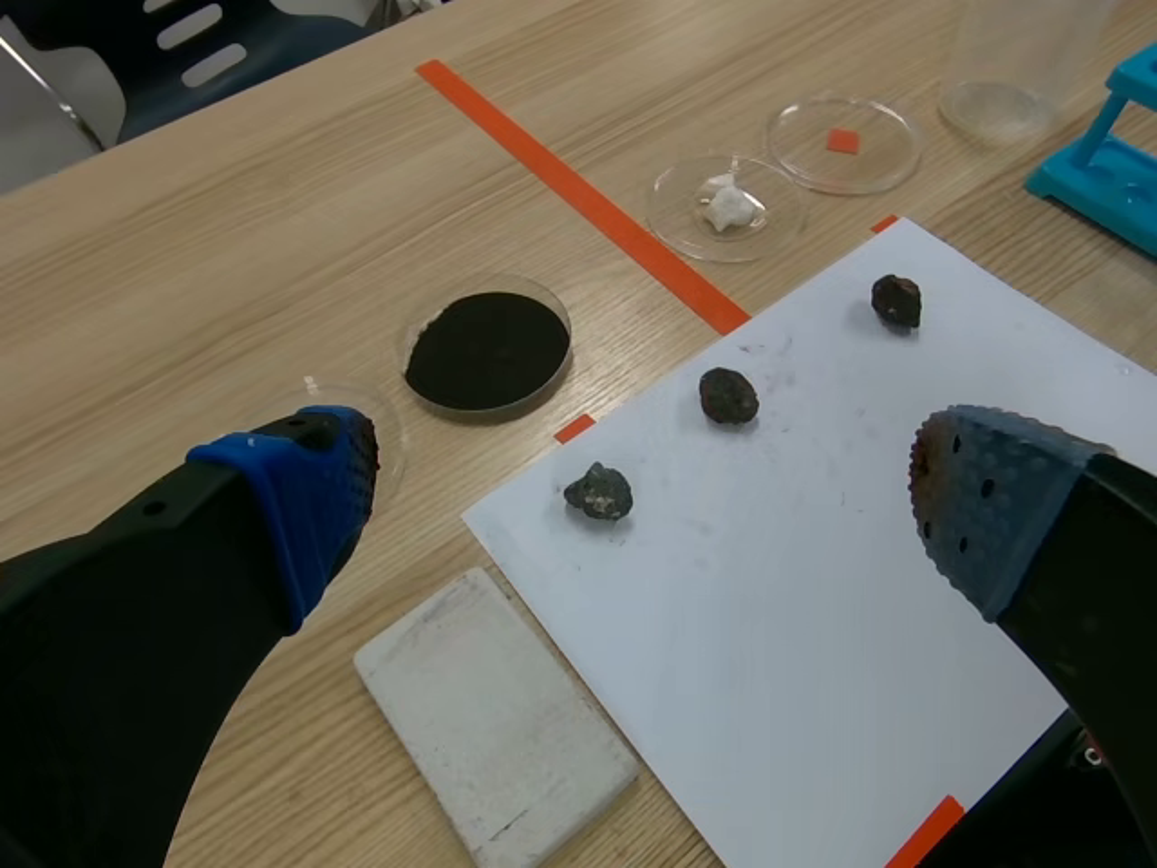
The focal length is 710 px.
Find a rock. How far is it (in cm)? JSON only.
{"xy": [601, 492], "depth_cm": 30.0}
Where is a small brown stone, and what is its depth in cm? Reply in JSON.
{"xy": [893, 293], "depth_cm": 34.8}
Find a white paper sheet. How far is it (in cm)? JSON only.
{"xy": [765, 628], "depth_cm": 28.0}
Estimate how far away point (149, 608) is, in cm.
7.3
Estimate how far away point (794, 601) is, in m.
0.29
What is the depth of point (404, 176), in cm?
44.7
